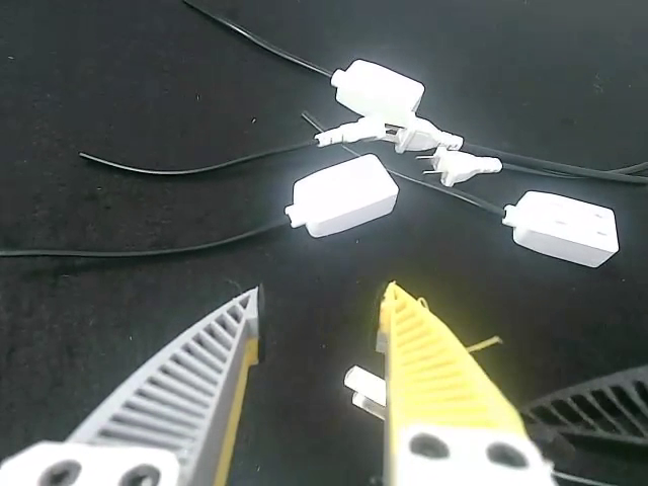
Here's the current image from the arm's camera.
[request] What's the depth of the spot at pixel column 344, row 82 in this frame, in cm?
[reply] Approximately 28.0 cm.
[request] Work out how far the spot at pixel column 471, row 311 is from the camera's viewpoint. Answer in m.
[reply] Approximately 0.222 m.
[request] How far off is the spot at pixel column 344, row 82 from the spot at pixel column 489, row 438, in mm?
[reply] Approximately 244 mm.
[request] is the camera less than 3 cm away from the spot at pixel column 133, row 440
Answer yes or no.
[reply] No.
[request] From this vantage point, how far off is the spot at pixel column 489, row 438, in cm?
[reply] Approximately 6.9 cm.
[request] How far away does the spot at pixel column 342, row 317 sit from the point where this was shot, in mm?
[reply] Approximately 211 mm.
